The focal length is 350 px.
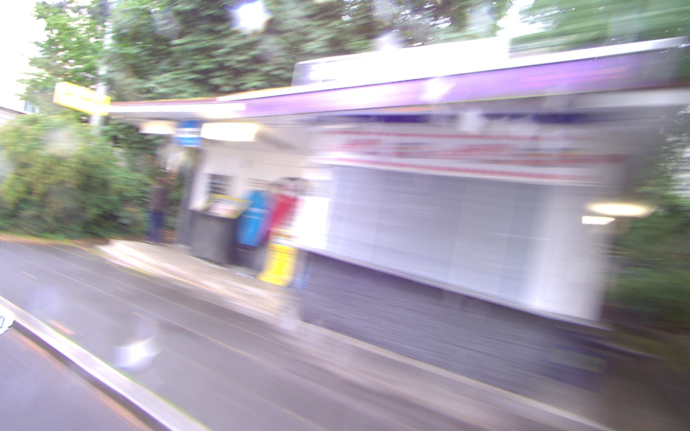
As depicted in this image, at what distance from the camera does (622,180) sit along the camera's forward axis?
4.70 metres

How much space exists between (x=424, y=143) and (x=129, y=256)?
6854mm

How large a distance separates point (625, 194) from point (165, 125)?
8.24 metres

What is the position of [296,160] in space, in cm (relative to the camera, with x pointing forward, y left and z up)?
(800, 113, 140)

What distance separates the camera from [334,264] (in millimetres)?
4906

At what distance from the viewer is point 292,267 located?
7.60m

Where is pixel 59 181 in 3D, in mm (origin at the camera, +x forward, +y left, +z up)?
(8595, 6963, 1008)

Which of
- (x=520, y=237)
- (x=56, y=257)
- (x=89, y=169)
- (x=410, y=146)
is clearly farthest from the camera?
(x=89, y=169)

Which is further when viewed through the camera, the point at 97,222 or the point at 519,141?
the point at 97,222

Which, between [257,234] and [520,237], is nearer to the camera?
[520,237]

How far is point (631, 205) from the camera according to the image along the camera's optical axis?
18.9ft

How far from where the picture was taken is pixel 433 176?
4.30m

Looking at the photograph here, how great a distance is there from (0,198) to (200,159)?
5198 mm

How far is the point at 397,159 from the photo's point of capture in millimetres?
4575

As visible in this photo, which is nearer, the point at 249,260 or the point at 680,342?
the point at 680,342

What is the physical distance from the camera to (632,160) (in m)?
3.94

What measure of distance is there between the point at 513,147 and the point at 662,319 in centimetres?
641

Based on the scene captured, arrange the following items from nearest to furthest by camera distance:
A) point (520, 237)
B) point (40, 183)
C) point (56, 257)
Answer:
1. point (520, 237)
2. point (56, 257)
3. point (40, 183)

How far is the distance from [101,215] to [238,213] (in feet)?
17.6

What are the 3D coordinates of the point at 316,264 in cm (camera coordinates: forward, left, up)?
(508, 43, -54)

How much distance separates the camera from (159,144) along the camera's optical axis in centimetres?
1317

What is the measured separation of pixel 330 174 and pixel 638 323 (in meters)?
6.98

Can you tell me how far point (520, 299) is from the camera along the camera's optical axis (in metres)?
3.65
